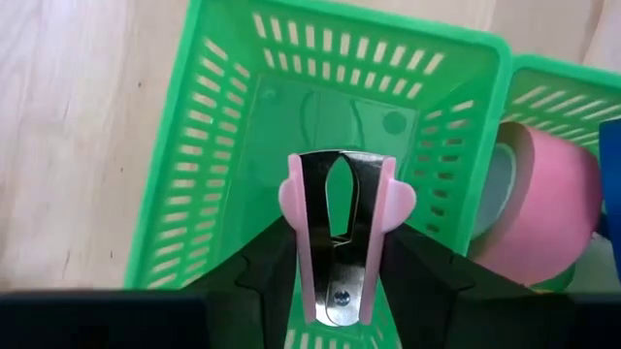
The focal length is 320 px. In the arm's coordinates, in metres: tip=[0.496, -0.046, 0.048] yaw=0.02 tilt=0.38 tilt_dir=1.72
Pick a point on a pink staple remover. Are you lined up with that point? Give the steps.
Pink staple remover: pixel (340, 258)
Where the gripper would land: (340, 228)
Gap right in the image ≈ 0.000 m
Gap up in the image ≈ -0.006 m
Image right, in the arm's axes = (cos(yaw), sin(yaw)) = (cos(0.02), sin(0.02)) = (1.000, 0.020)
Image up, in the arm's axes = (-sin(yaw), cos(yaw)) = (-0.020, 1.000)
Move = gap right × image right + gap up × image up = 0.000 × (1.000, 0.020) + (-0.006) × (-0.020, 1.000) = (0.000, -0.006) m
New position = tip + move = (0.496, -0.046) + (0.000, -0.006) = (0.496, -0.052) m
Length of the move = √(0.000² + (-0.006)²) = 0.006 m
Lined up (within 0.02 m)? 0.006 < 0.02, so yes
